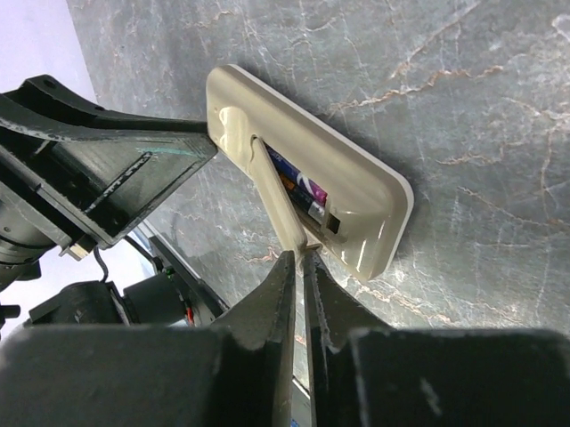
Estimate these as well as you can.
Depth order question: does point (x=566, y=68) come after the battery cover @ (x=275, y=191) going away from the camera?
no

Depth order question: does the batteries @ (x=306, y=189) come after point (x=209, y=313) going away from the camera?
no

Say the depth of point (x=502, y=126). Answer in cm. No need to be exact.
11 cm

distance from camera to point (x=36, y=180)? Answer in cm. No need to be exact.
21 cm

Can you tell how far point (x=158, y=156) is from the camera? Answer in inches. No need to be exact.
8 in

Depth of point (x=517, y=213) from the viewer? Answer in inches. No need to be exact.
4 in

